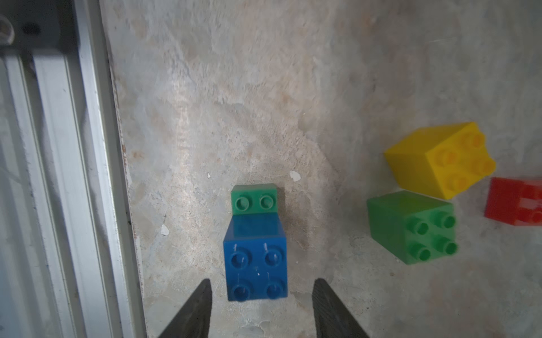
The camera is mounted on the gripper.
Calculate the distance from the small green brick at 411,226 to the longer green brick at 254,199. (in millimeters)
Approximately 98 millimeters.
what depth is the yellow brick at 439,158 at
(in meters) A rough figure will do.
The yellow brick at 439,158 sits about 0.11 meters away.
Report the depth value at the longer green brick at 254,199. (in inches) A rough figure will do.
Depth: 5 inches.
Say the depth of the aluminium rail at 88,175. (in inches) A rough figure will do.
Maybe 6 inches.
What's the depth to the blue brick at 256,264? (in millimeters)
The camera is 95 millimeters from the blue brick at 256,264.
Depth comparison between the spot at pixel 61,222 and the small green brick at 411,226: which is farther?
The spot at pixel 61,222 is farther.
